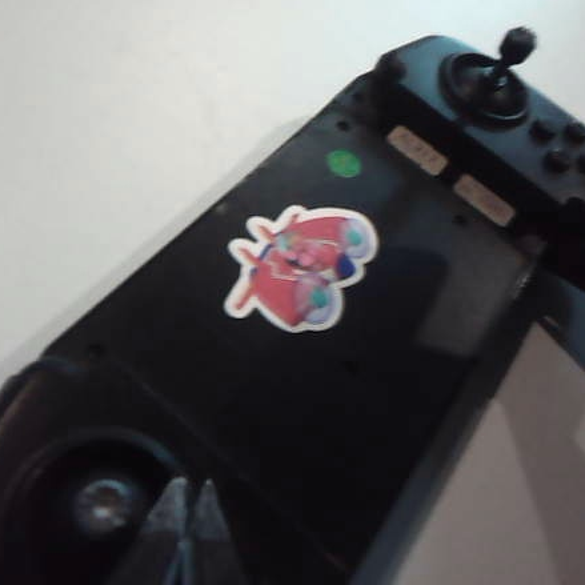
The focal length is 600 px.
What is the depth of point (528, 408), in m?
0.198
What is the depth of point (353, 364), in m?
0.147
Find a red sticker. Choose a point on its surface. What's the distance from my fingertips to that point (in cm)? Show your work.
Where the fingertips would meet: pixel (190, 509), depth ~ 9.5 cm
Red sticker: pixel (305, 255), depth ~ 16.0 cm
Forward = object depth - fingertip depth = 16.0 - 9.5 = 6.5 cm
Right of the fingertips ~ 2.4 cm
Down from the fingertips ~ -4.1 cm
Distance = sqrt(forward**2 + right**2 + down**2) = sqrt(6.5**2 + 2.4**2 + (-4.1)**2) = 8.1 cm
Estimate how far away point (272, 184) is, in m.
0.169
